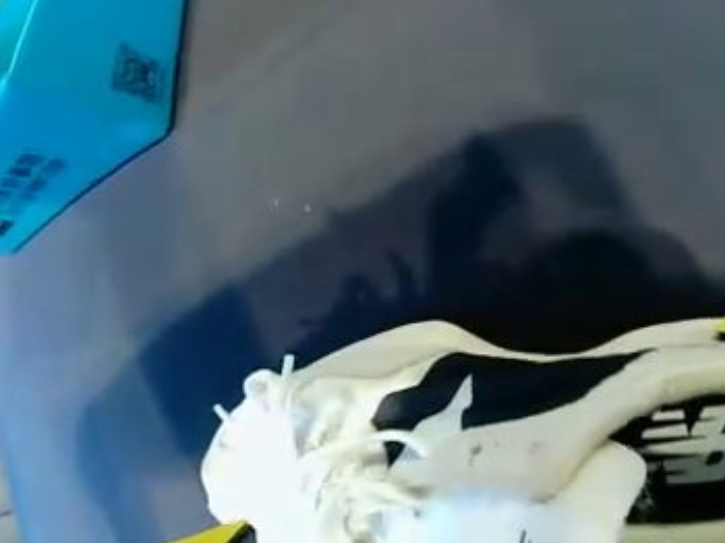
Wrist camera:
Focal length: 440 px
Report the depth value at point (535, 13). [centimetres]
19.1cm.
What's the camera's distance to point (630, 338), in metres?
0.156m.
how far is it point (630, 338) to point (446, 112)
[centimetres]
13.6cm.
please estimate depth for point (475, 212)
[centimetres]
19.8cm.
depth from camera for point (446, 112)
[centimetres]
20.8cm.
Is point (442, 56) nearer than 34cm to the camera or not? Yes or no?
Yes.
